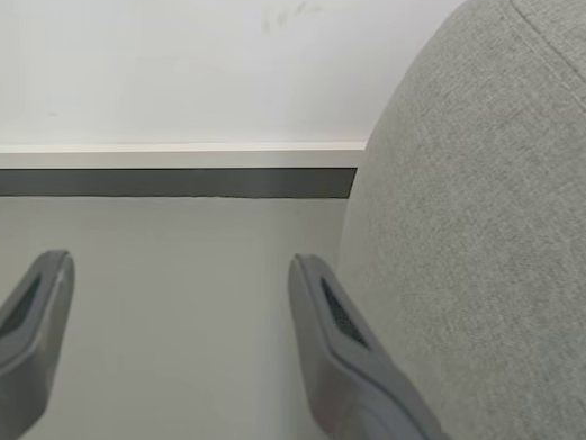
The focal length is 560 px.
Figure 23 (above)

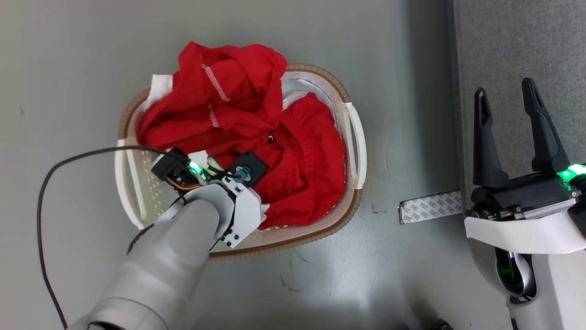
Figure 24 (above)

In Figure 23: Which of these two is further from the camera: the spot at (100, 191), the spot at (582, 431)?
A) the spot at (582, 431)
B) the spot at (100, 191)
B
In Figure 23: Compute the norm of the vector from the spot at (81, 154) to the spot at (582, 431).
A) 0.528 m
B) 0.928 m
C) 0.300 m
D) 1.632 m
A
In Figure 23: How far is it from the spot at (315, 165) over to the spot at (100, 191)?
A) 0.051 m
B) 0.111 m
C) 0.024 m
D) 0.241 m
D
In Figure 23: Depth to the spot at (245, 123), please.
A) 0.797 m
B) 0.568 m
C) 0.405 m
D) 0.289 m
B
